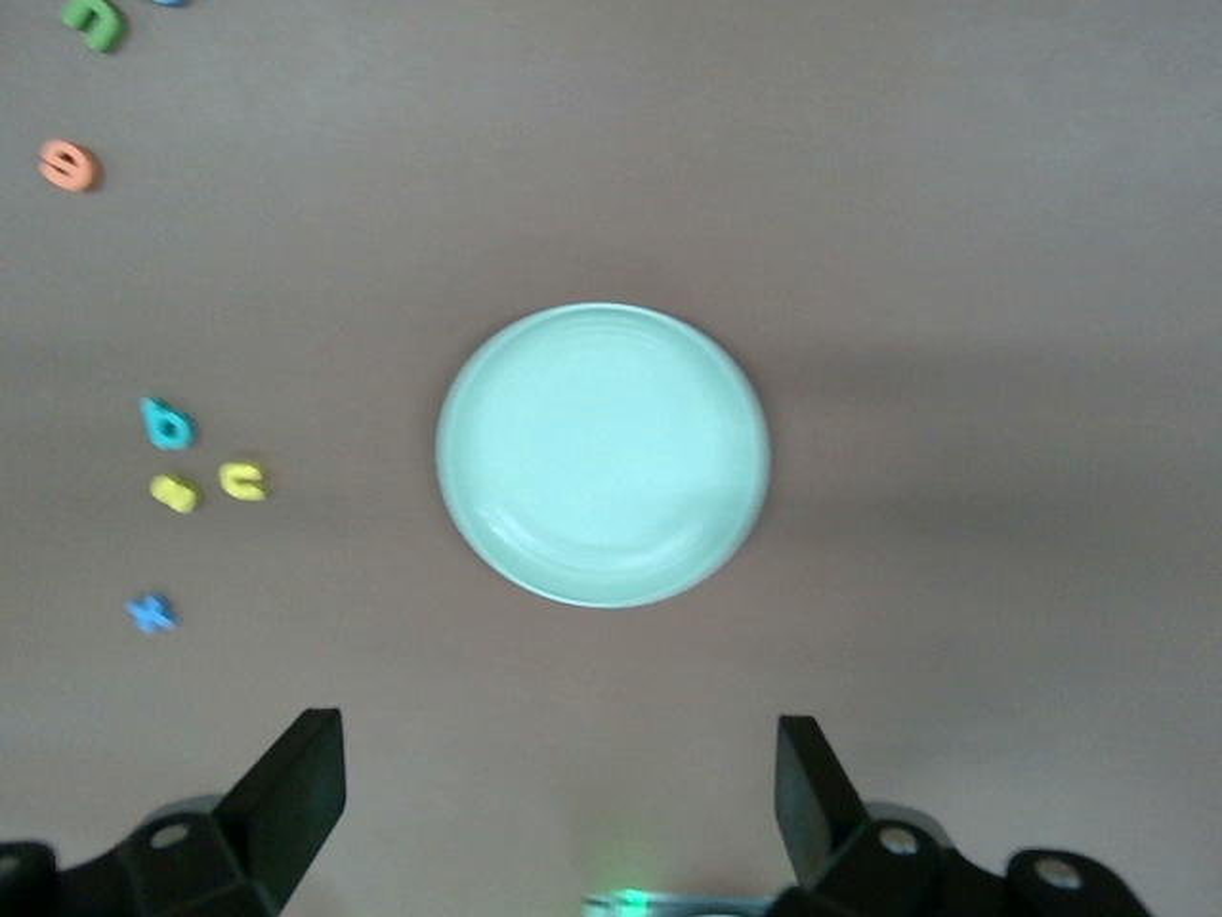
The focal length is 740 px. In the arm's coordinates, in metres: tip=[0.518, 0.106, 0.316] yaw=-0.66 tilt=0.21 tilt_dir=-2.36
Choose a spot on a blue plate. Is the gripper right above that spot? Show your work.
Blue plate: at (604, 434)
Spot straight below the gripper: (607, 397)
Error right in the picture ≈ -0.002 m
Error up in the picture ≈ -0.025 m
Picture right, in the arm's axes = (cos(yaw), sin(yaw)) = (cos(-0.66), sin(-0.66)) = (0.790, -0.613)
Picture up, in the arm's axes = (-sin(yaw), cos(yaw)) = (0.613, 0.790)
Move = error right * picture right + error up * picture up = -0.002 * (0.790, -0.613) + (-0.025) * (0.613, 0.790) = (-0.017, -0.019) m
Goal = tip + move = (0.518, 0.106) + (-0.017, -0.019) = (0.501, 0.087) m
Length of the move = sqrt((-0.017)^2 + (-0.019)^2) = 0.025 m
Lined up (within 0.02 m)? 0.025 >= 0.02, so no
